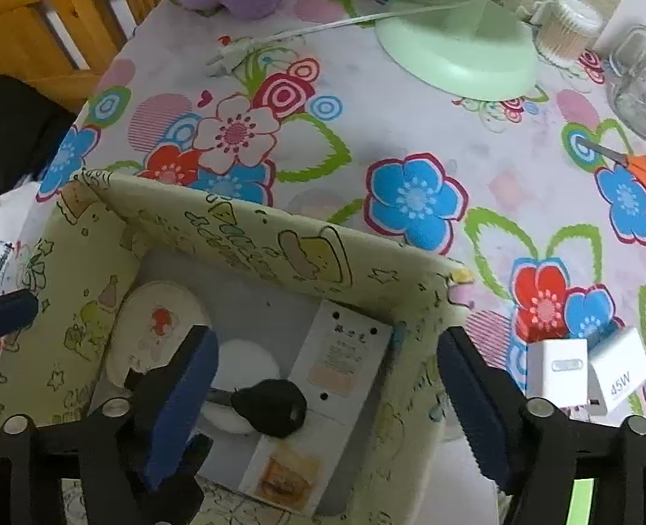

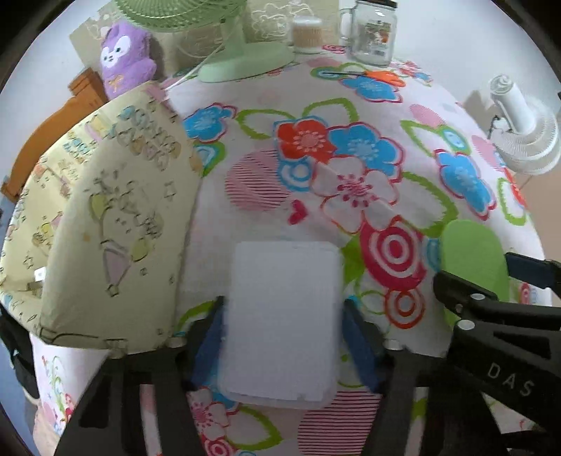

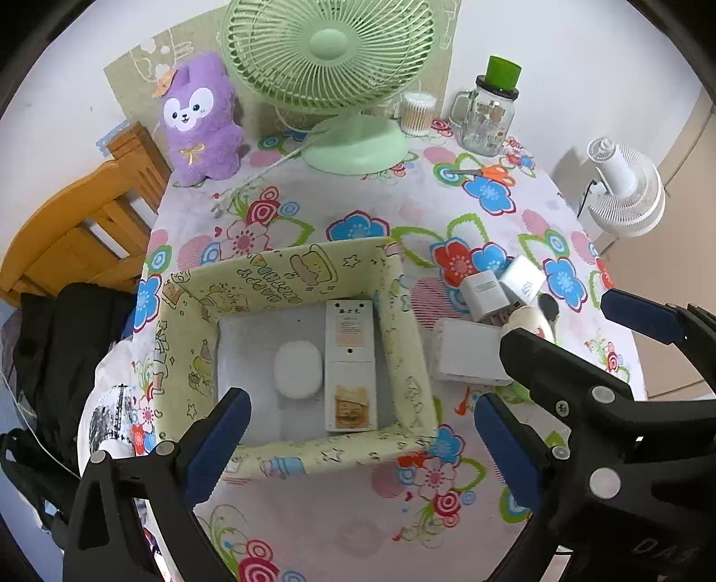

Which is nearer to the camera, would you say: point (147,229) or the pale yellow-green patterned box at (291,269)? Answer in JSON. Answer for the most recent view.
{"value": "pale yellow-green patterned box at (291,269)"}

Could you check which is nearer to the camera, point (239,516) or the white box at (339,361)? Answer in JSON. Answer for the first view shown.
{"value": "point (239,516)"}

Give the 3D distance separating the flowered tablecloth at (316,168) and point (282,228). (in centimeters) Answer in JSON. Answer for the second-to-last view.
{"value_cm": 5.9}

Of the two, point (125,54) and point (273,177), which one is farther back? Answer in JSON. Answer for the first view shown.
{"value": "point (125,54)"}

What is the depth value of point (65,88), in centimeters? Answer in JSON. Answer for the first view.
{"value_cm": 57.6}

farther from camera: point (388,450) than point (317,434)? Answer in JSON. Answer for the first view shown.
{"value": false}

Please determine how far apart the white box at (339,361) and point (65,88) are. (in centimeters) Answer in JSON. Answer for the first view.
{"value_cm": 78.0}

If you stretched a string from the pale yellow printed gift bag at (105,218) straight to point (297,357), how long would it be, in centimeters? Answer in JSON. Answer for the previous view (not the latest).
{"value_cm": 10.6}

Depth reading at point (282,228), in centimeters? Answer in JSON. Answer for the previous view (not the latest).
{"value_cm": 14.6}

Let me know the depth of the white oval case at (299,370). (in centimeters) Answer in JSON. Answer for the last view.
{"value_cm": 23.8}

